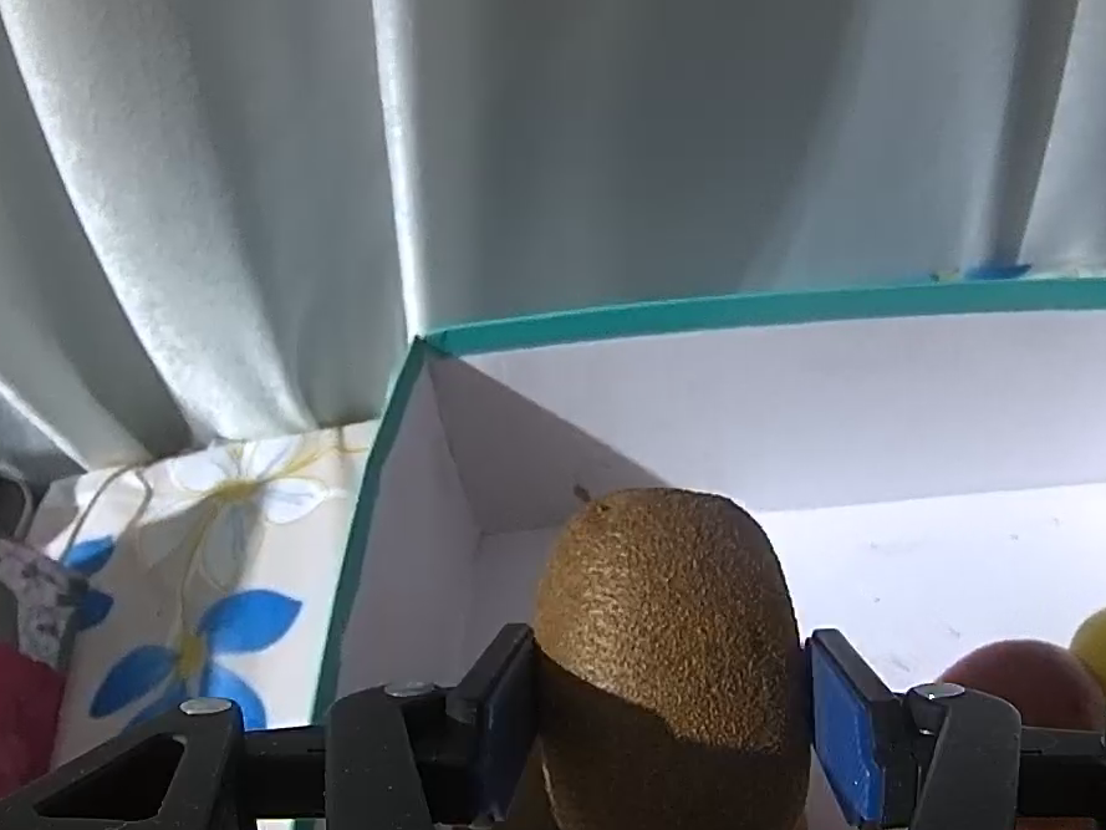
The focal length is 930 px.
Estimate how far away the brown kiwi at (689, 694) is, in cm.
13.9
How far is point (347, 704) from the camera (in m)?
0.097
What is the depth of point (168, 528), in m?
0.407
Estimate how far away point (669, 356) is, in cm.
33.2
